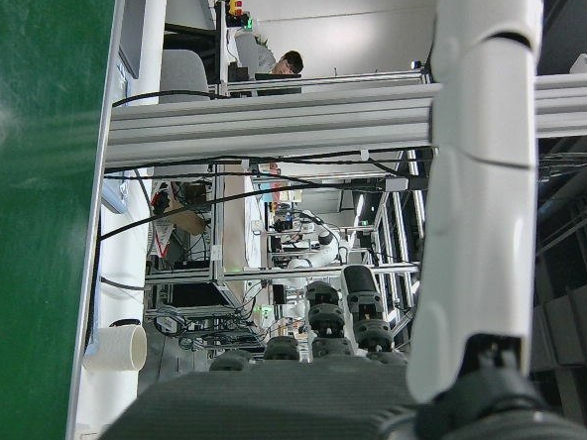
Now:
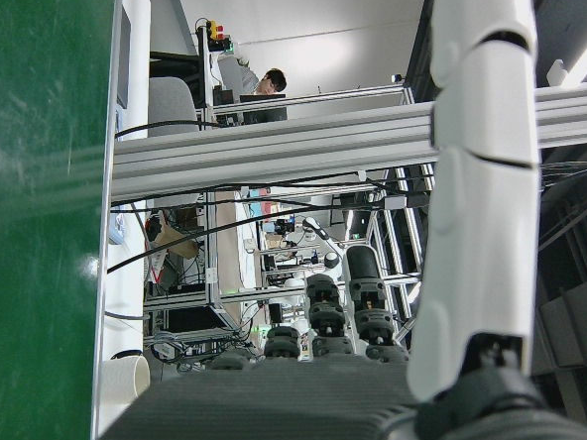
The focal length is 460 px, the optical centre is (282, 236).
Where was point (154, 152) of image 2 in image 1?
[158, 119]
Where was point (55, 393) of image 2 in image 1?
[36, 347]
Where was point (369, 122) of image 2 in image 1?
[377, 100]
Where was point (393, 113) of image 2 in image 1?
[405, 92]
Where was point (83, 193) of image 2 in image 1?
[77, 152]
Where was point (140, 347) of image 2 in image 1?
[139, 317]
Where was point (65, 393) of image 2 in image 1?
[48, 349]
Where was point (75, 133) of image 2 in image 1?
[72, 90]
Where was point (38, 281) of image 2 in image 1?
[23, 235]
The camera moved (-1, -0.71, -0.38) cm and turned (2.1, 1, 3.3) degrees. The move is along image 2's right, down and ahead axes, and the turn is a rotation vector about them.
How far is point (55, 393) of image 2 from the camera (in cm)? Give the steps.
Same point in image 1: (36, 347)
Lens distortion: small
Without the rotation = (36, 347) rotated by (-2.1, -1, -3.3) degrees = (30, 381)
Disparity in x = 30 - 55 = -25 px
Pixels from centre = 30 - 282 = -252 px
Depth = (focal length * move right - pixels from centre * move ahead) / disparity = (460 * (-1) - (-252) * (-0.38)) / (-25) = (-460 - 95.76) / (-25) = -555.76 / (-25) = 22.2 cm
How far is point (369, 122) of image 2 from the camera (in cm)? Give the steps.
Same point in image 1: (377, 100)
Lens distortion: small
Without the rotation = (377, 100) rotated by (-2.1, -1, -3.3) degrees = (360, 114)
Disparity in x = 360 - 369 = -9 px, too small to triangulate
Depth: about 48.9 cm
